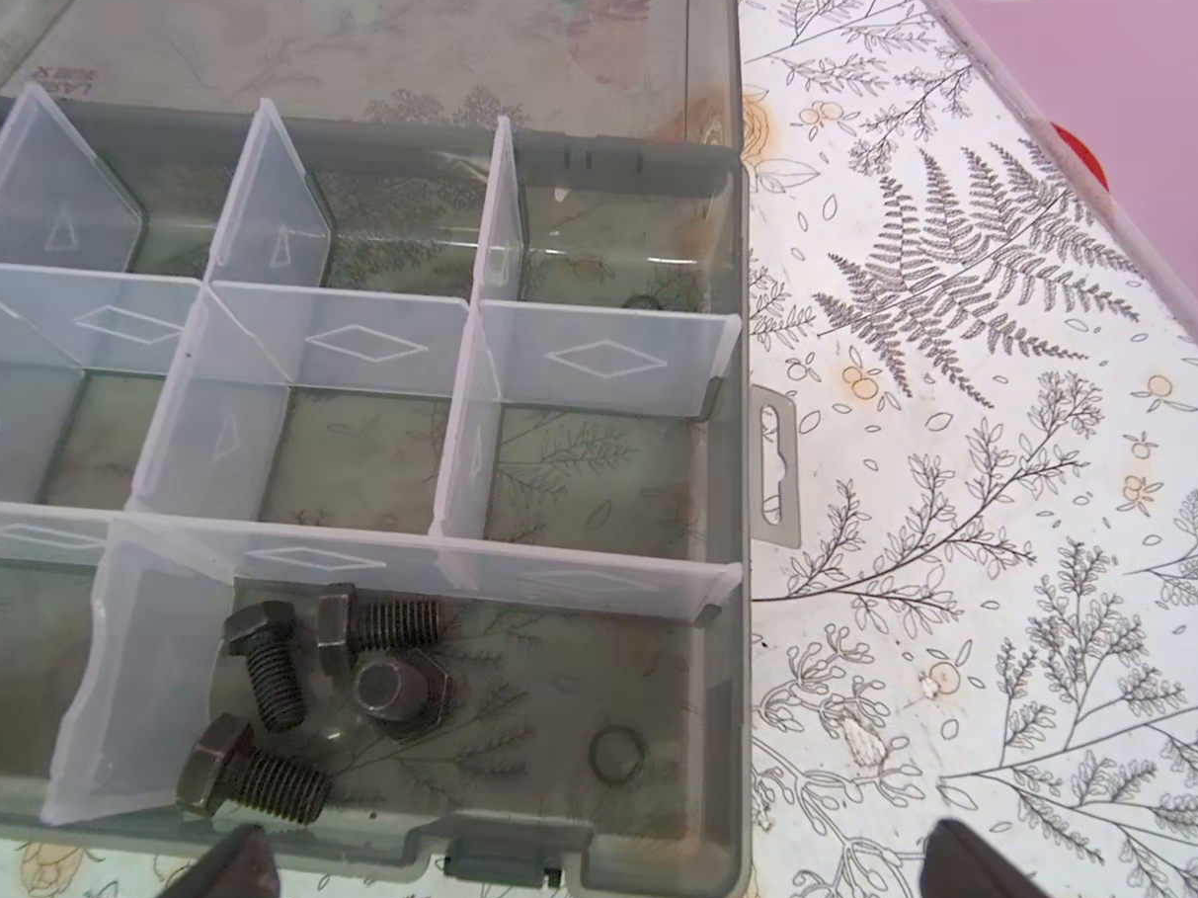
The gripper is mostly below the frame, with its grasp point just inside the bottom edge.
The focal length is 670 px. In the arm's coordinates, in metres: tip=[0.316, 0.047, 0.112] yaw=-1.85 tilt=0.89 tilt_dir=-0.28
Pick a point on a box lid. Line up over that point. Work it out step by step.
Box lid: pixel (380, 13)
Going straight down, the gripper lands at: (605, 842)
Offset right in the picture ≈ -0.102 m
Offset up in the picture ≈ 0.313 m
Picture right, in the arm's axes = (cos(yaw), sin(yaw)) = (cos(-1.85), sin(-1.85)) = (-0.276, -0.961)
Picture up, in the arm's axes = (-sin(yaw), cos(yaw)) = (0.961, -0.276)
Move = offset right × picture right + offset up × picture up = -0.102 × (-0.276, -0.961) + 0.313 × (0.961, -0.276) = (0.329, 0.012) m
New position = tip + move = (0.316, 0.047) + (0.329, 0.012) = (0.645, 0.059) m
Distance to move = √(0.329² + 0.012²) = 0.329 m
Lined up already (within 0.02 m)? 0.329 ≥ 0.02, so no
